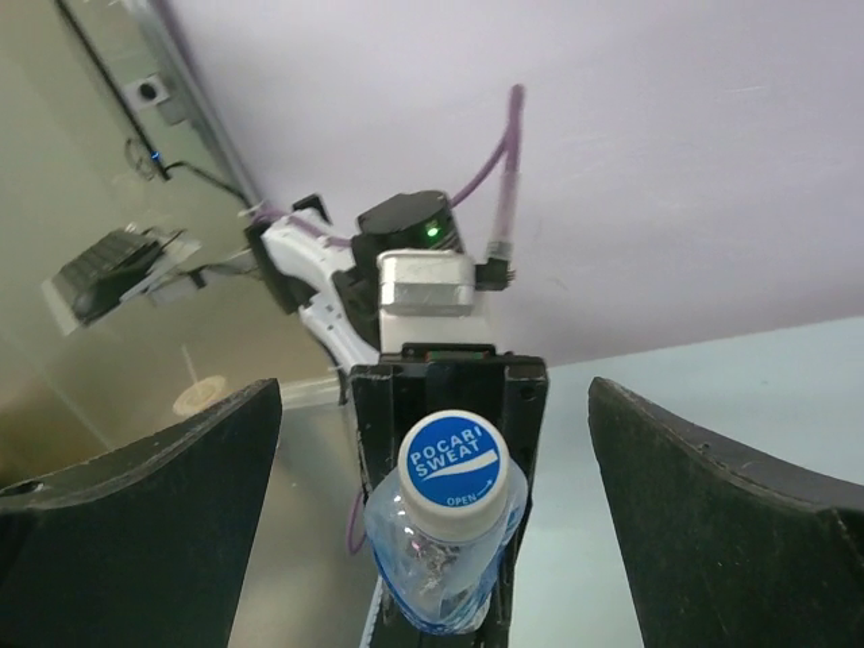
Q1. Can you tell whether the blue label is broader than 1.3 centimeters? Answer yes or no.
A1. Yes.

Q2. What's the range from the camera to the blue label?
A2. Approx. 15 centimeters.

